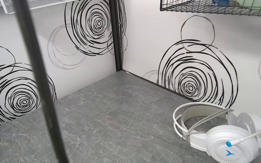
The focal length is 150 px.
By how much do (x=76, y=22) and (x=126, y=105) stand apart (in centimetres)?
43.4

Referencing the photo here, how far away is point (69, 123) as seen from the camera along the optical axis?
535 millimetres

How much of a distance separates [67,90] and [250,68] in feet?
2.402

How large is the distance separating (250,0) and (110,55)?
67.6cm

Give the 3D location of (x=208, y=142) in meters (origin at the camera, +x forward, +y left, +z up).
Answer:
(0.382, -0.183, -0.138)

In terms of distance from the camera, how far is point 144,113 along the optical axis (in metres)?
0.569

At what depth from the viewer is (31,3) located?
0.538m

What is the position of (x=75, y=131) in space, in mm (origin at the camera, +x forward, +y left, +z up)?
(501, 195, -162)

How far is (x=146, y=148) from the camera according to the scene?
1.430 feet

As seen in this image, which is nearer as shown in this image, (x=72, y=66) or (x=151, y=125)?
(x=151, y=125)

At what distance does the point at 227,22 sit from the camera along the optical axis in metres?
0.527

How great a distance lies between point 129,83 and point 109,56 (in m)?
0.226

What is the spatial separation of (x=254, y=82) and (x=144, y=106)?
1.086 feet

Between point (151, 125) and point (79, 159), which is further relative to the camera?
point (151, 125)

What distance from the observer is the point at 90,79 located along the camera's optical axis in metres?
0.854

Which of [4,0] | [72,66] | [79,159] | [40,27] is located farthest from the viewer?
[72,66]

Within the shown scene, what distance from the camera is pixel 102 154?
1.369 ft

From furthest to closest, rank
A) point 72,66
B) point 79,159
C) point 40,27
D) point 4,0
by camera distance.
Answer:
point 72,66 → point 40,27 → point 4,0 → point 79,159

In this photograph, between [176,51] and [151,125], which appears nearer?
[151,125]

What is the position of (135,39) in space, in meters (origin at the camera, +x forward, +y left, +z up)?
(0.829, -0.019, 0.196)

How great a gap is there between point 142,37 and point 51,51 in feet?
1.422

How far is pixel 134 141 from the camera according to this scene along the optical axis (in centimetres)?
45.8

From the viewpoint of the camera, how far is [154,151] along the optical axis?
0.426m
